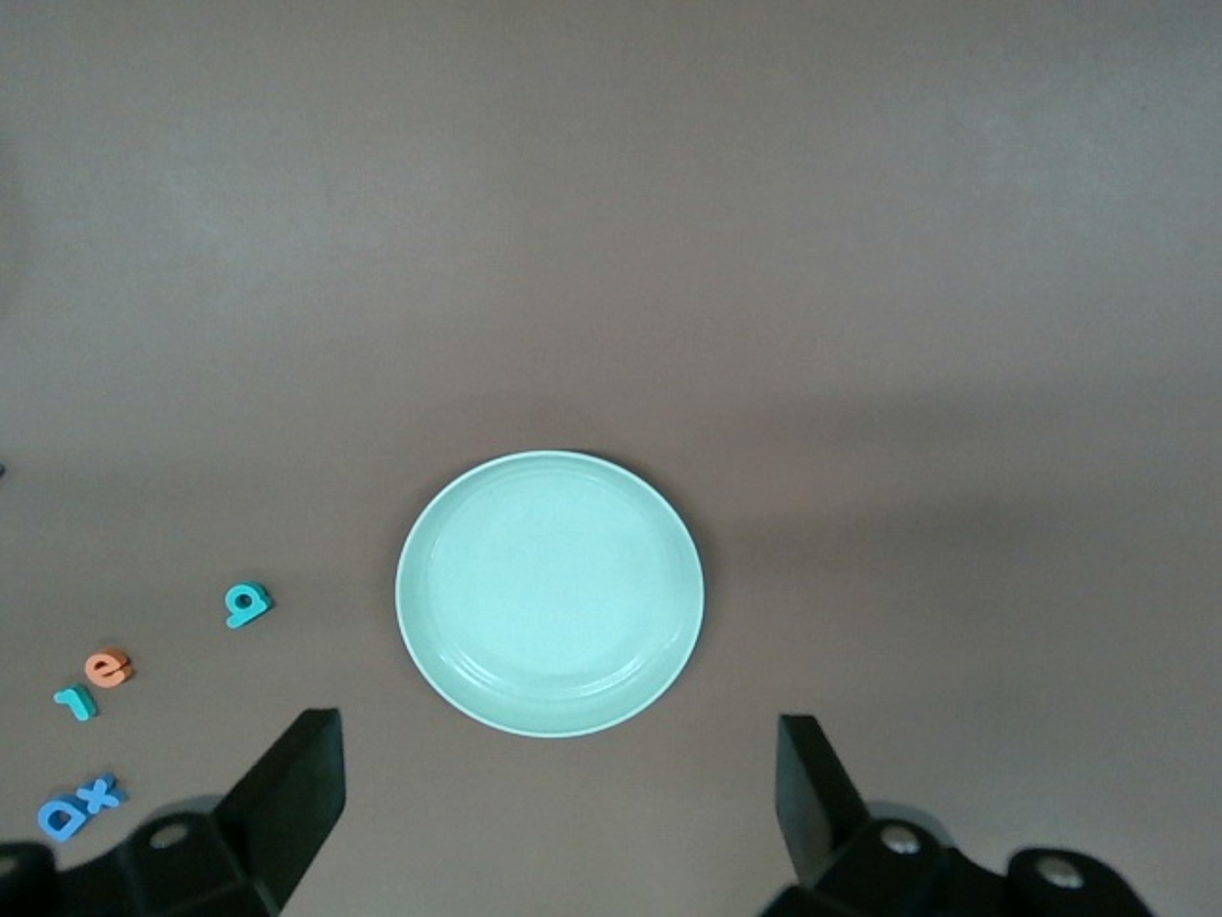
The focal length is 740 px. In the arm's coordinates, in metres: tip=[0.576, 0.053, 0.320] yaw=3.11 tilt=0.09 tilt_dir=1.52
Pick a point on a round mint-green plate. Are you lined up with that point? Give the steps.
Round mint-green plate: at (548, 583)
Spot straight below the gripper: (594, 460)
Offset right in the image: about -0.032 m
Offset up in the image: about -0.088 m
Image right, in the arm's axes = (cos(yaw), sin(yaw)) = (cos(3.11), sin(3.11)) = (-1.000, 0.032)
Image up, in the arm's axes = (-sin(yaw), cos(yaw)) = (-0.032, -1.000)
Move = offset right * image right + offset up * image up = -0.032 * (-1.000, 0.032) + (-0.088) * (-0.032, -1.000) = (0.035, 0.087) m
New position = tip + move = (0.576, 0.053) + (0.035, 0.087) = (0.611, 0.140) m
Length of the move = sqrt(0.035^2 + 0.087^2) = 0.094 m
Lined up (within 0.02 m)? 0.094 >= 0.02, so no
